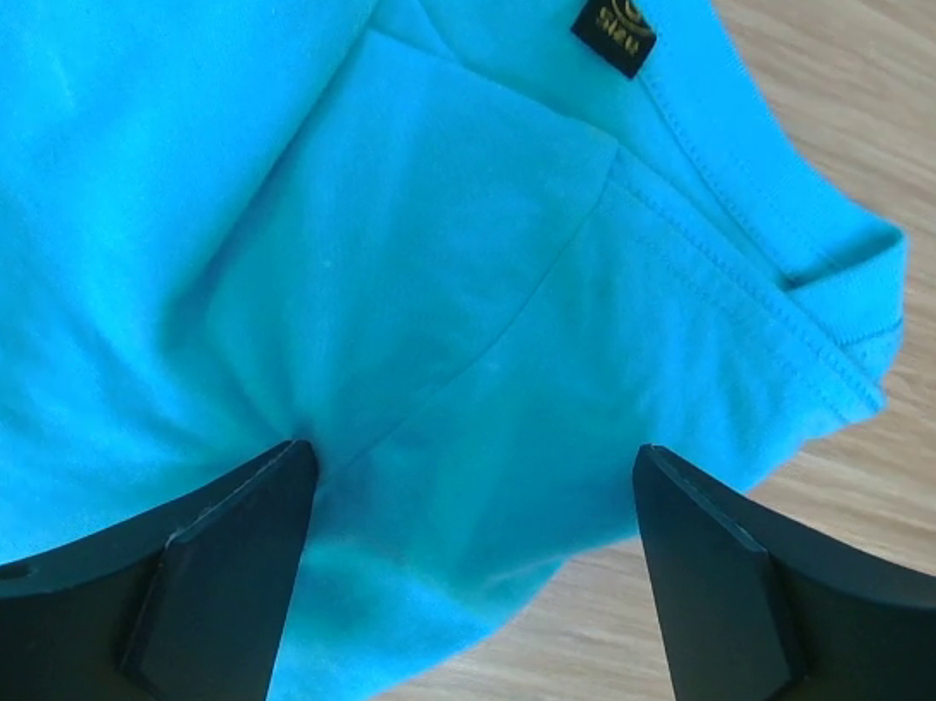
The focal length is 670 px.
To place the turquoise cloth at column 354, row 209 at the small black tag, which direction across the image would it travel, left or right? Answer: right
The small black tag remains still. In the picture, must the turquoise cloth at column 354, row 209 travel down or up to get to it? Answer: up
Does the small black tag have a width below 3 centimetres? (Y/N) Answer: Y.
